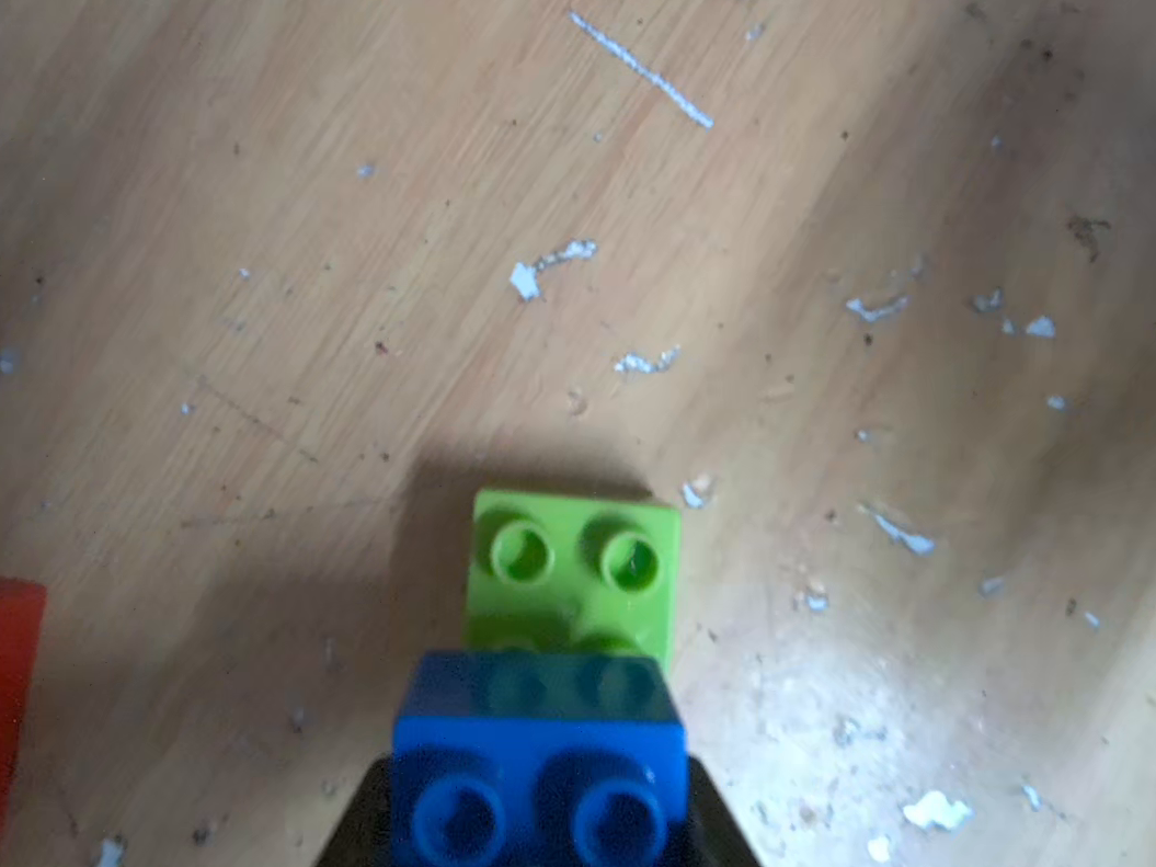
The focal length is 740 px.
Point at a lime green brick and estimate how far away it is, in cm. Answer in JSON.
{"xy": [572, 581], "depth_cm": 10.9}
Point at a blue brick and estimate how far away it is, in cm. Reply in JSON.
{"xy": [535, 741], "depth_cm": 7.7}
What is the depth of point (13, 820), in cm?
12.3
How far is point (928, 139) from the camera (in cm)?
13.5
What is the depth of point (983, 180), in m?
0.135
